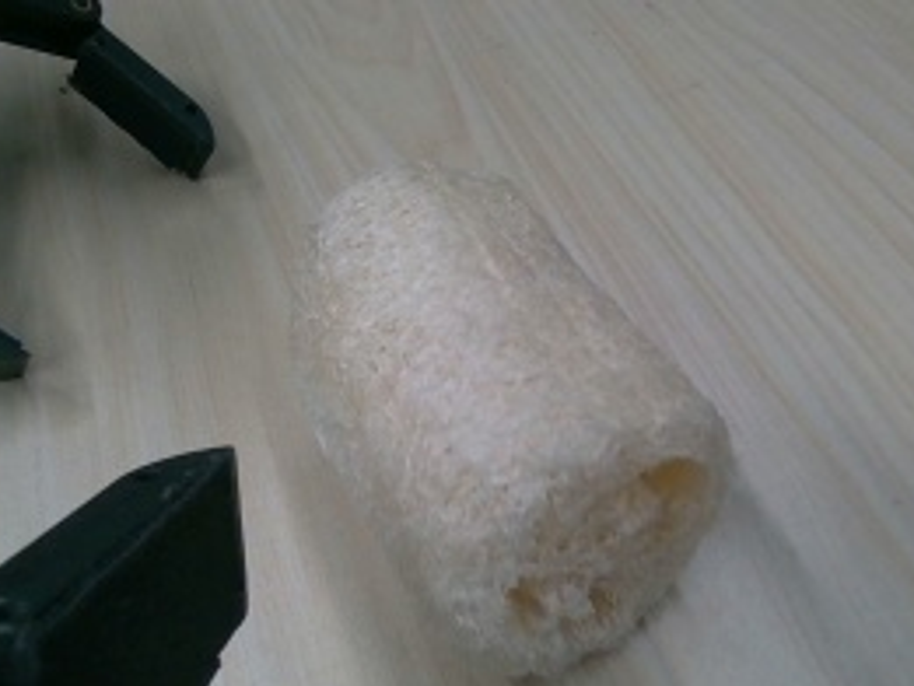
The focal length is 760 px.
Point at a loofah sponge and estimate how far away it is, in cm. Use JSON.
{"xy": [527, 442], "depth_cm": 11.4}
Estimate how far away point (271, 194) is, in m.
0.234
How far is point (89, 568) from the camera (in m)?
0.062
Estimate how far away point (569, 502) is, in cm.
11.5
